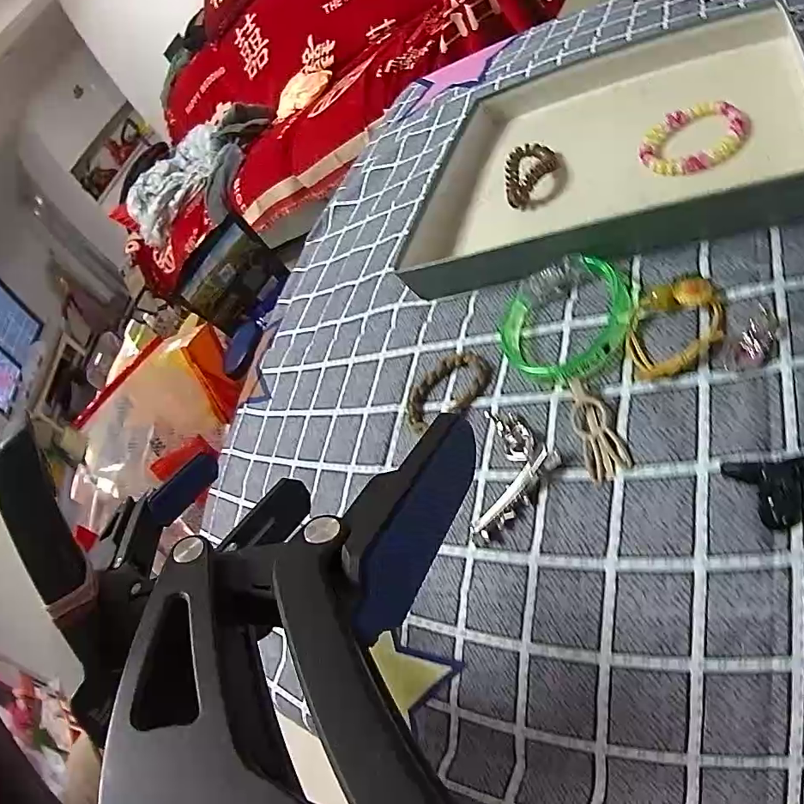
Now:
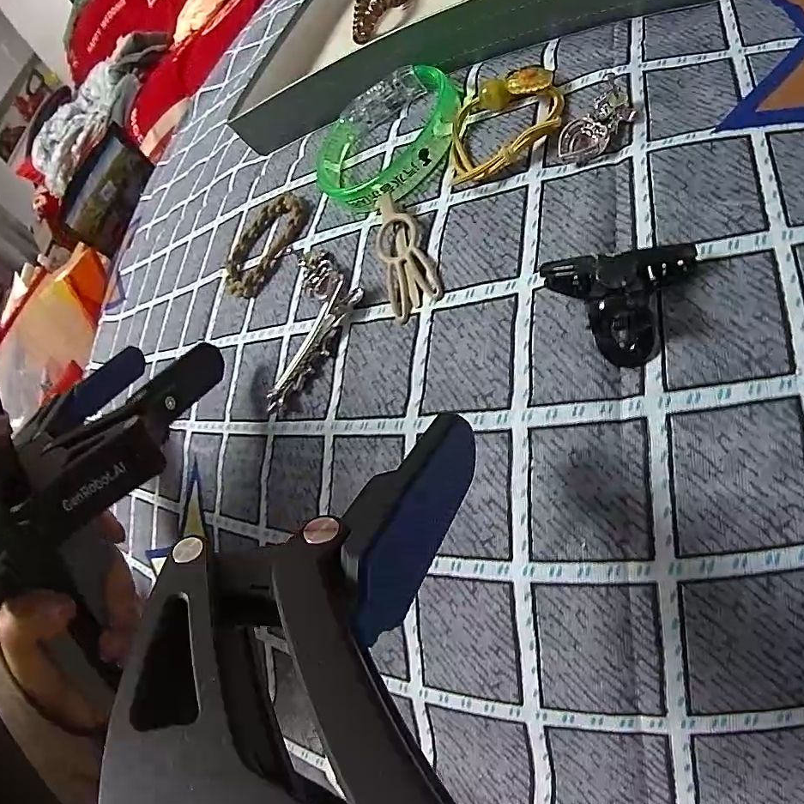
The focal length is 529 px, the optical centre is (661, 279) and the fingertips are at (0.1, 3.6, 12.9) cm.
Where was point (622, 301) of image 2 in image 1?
[780, 492]
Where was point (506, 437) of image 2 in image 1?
[690, 576]
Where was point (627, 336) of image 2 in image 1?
[780, 511]
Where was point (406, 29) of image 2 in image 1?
[580, 223]
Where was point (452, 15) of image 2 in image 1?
[622, 222]
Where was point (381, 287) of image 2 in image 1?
[576, 455]
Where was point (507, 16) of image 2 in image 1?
[667, 225]
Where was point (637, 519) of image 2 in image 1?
[781, 631]
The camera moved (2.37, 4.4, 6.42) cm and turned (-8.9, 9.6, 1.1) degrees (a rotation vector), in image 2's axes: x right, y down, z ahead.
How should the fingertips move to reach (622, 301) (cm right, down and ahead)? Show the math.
Same point in image 1: (780, 492)
Lens distortion: too large to triangulate
Depth ~ 13.6 cm
Right of the camera = (x - centre x) * depth / focal length = (622 - 661) * 13.6 / 529 = -1.0 cm
Down from the camera = (y - centre y) * depth / focal length = (301 - 279) * 13.6 / 529 = 0.6 cm
From the fingertips = (right, down, depth) - fingertips = (-1.0, 0.6, 13.6) - (0.1, 3.6, 12.9) = (-1.1, -3.0, 0.7) cm
Between the fingers? no
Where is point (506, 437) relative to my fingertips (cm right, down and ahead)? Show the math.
Same point in image 1: (690, 576)
Lens distortion: too large to triangulate
Depth ~ 13.9 cm
Right of the camera ~ -4.3 cm
Down from the camera ~ 4.4 cm
From the fingertips = (right, down, depth) - fingertips = (-4.3, 4.4, 13.9) - (0.1, 3.6, 12.9) = (-4.4, 0.8, 1.0) cm
Between the fingers? maybe
